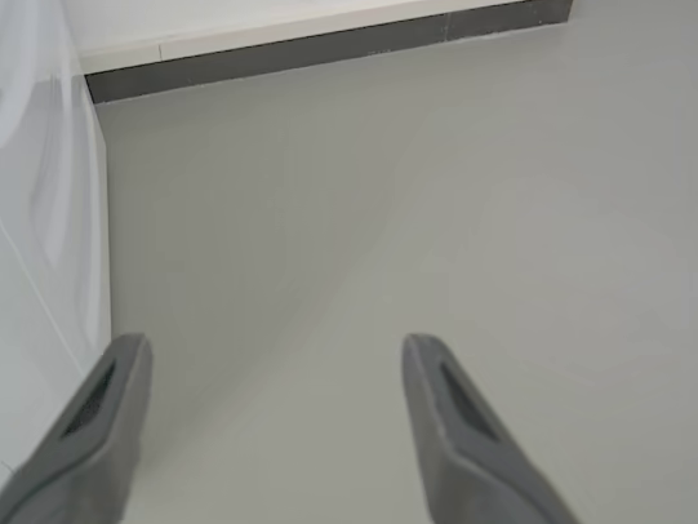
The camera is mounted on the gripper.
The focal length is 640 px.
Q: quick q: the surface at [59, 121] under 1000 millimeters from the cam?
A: Yes.
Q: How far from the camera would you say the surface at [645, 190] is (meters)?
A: 0.759 meters.
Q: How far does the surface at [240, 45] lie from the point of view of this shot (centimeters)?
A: 88.5 centimeters.
